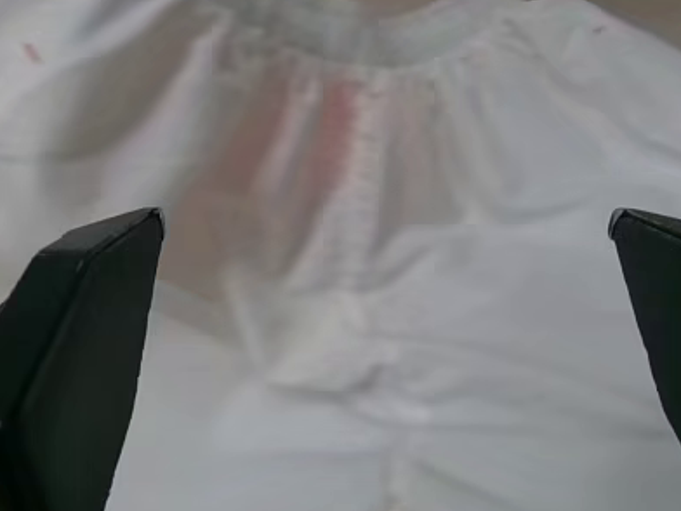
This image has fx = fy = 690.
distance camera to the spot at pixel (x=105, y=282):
7.8 cm
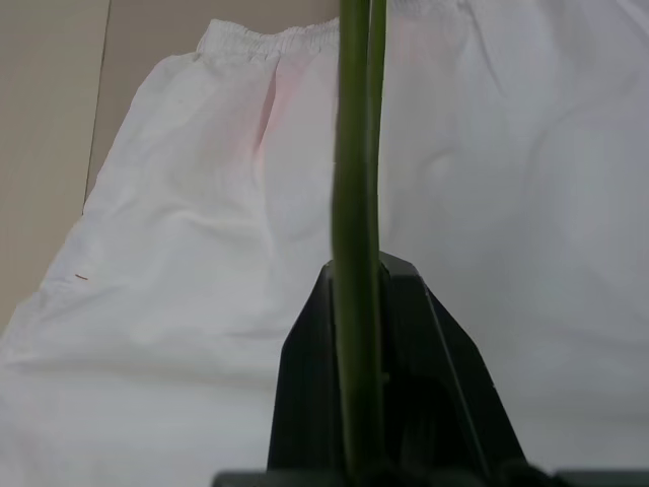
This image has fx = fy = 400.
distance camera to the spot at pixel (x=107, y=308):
26.8 cm
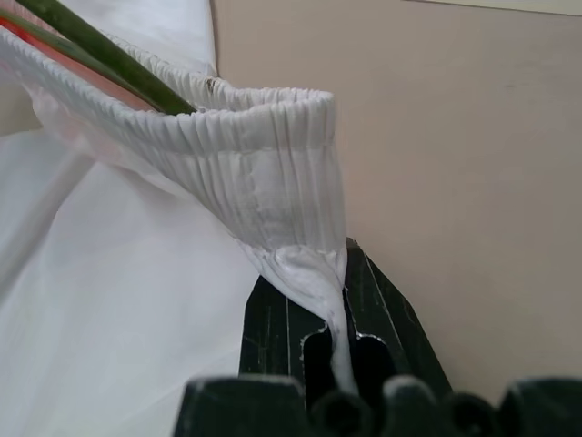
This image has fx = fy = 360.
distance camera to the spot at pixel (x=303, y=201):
6.5 cm
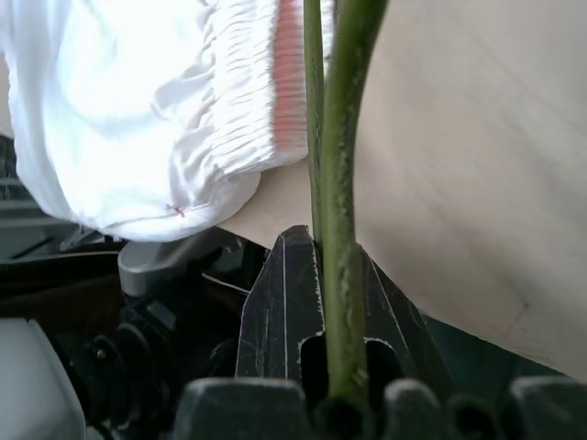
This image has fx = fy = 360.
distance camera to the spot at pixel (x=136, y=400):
24.8 cm
